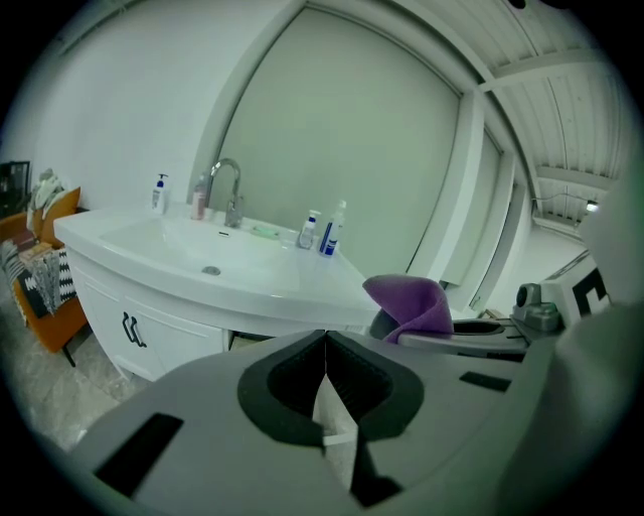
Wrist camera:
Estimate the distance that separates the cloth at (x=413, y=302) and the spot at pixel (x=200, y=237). Around 68.0 cm
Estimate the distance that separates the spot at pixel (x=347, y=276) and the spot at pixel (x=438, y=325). Around 38.0 cm
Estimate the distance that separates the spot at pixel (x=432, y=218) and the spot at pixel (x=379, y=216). Around 52.5 cm
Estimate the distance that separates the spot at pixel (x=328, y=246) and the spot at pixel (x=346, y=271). Around 14.6 cm
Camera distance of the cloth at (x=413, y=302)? Around 12.2 cm
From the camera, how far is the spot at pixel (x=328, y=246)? Around 61.6 cm
